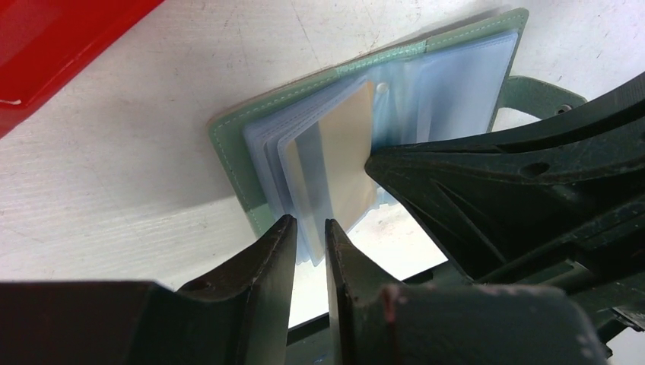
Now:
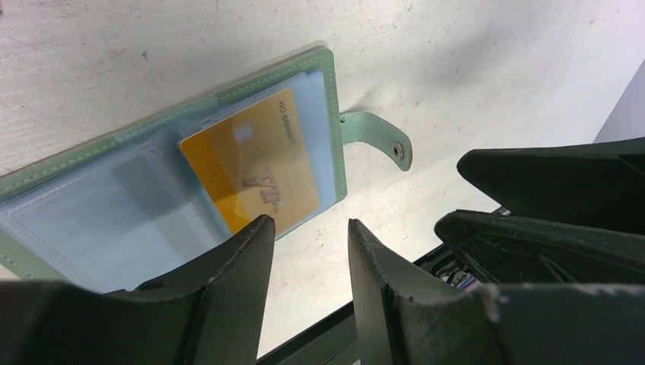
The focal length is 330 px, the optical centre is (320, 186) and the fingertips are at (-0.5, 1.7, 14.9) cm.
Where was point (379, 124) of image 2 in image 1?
[542, 87]
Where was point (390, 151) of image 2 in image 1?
[551, 113]
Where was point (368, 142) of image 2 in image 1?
[518, 108]
